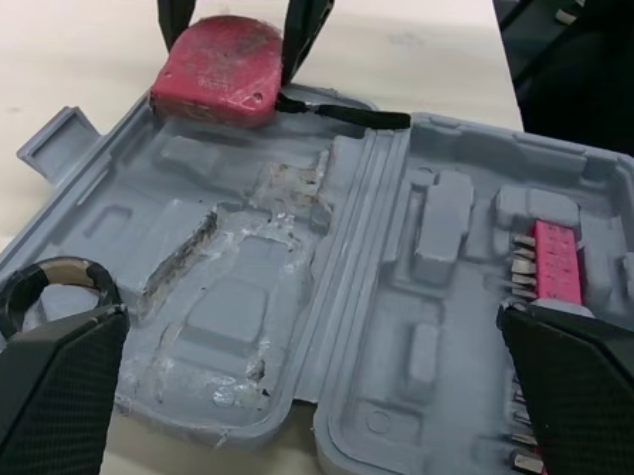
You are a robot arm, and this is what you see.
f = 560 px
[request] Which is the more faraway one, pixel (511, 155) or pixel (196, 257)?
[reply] pixel (511, 155)
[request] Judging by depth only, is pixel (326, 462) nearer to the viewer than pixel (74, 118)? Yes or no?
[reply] yes
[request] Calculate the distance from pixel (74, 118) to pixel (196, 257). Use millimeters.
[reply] 87 millimetres
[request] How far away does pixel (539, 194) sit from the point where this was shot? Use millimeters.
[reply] 251 millimetres
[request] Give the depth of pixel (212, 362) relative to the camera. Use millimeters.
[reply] 181 millimetres
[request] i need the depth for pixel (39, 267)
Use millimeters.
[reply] 195 millimetres
